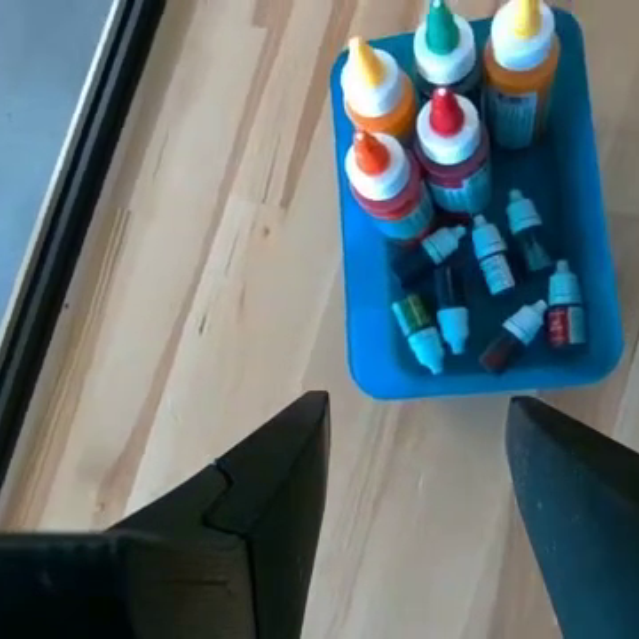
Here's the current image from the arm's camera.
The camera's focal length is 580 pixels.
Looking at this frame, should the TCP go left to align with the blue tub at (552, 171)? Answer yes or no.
No
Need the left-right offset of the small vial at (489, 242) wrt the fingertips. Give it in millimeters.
The sideways correction needed to align the end effector with the small vial at (489, 242) is 52 mm right.
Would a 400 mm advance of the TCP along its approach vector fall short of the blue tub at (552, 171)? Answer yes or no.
No
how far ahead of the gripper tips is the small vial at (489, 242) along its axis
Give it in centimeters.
For the fingertips to be even with the small vial at (489, 242), the arm must advance 22.4 cm.
